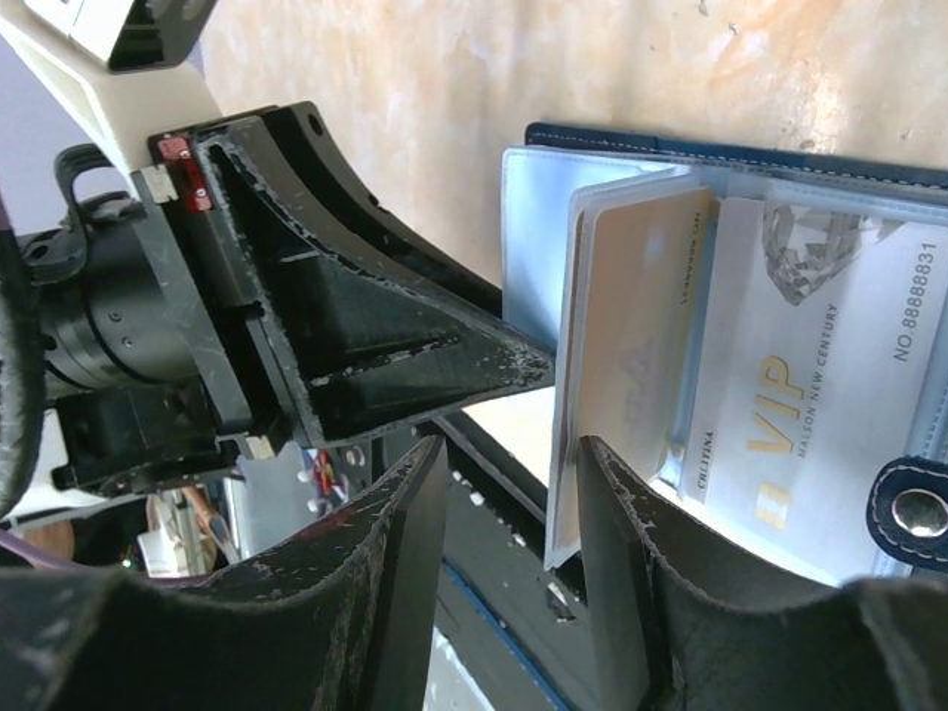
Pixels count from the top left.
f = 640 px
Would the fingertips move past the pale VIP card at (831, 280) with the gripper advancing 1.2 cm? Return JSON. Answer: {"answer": false}
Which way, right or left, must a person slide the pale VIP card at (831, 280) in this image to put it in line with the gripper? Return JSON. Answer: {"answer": "left"}
